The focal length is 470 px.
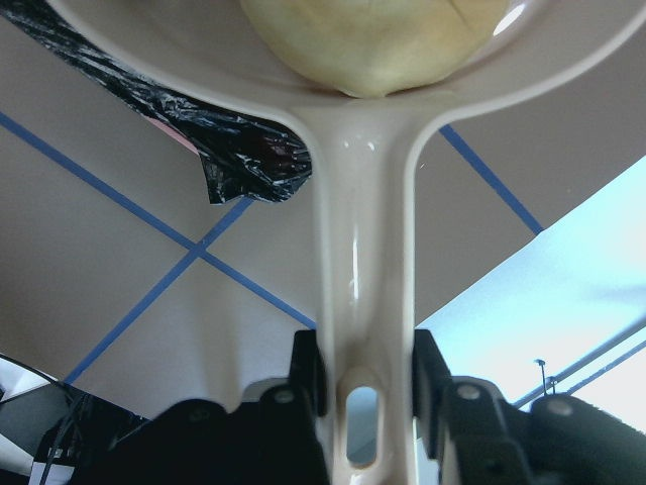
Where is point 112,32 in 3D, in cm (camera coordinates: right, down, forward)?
(-6.5, -6.2, 14.0)

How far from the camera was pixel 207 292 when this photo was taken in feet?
1.550

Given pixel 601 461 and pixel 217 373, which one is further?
pixel 217 373

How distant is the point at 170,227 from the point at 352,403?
0.324 m

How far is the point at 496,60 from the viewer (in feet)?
0.602

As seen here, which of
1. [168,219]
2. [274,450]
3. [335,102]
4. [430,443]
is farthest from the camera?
[168,219]

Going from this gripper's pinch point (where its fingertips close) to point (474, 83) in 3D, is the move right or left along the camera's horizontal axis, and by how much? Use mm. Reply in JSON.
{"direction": "right", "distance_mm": 40}

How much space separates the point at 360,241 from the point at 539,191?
1.172 ft

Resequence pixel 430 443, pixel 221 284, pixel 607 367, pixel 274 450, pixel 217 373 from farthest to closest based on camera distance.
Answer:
1. pixel 607 367
2. pixel 217 373
3. pixel 221 284
4. pixel 430 443
5. pixel 274 450

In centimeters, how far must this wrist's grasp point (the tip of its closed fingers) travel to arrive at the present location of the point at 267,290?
32.7

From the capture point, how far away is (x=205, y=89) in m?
0.145

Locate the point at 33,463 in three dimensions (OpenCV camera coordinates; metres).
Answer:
(-0.402, 0.300, 0.635)

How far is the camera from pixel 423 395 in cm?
13.3

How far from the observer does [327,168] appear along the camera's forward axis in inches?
5.64

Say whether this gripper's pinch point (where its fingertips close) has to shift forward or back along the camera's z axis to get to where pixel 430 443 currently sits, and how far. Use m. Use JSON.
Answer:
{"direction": "back", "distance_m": 0.032}

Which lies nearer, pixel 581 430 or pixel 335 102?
pixel 581 430

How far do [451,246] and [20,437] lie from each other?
64.2 cm

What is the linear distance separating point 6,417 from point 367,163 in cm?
71.2

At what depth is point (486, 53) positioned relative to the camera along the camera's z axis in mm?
187

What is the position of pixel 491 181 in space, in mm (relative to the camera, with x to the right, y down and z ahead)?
(148, -55, 436)

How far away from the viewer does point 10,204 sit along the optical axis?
40.2 cm

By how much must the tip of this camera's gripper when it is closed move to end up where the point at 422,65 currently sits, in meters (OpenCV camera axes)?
(0.020, -0.100, 0.005)

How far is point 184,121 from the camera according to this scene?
0.278 metres

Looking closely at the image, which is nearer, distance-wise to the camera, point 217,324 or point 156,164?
point 156,164

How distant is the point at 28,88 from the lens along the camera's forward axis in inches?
13.91

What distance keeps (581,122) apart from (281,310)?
335 millimetres

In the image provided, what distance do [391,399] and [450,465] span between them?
0.177 feet
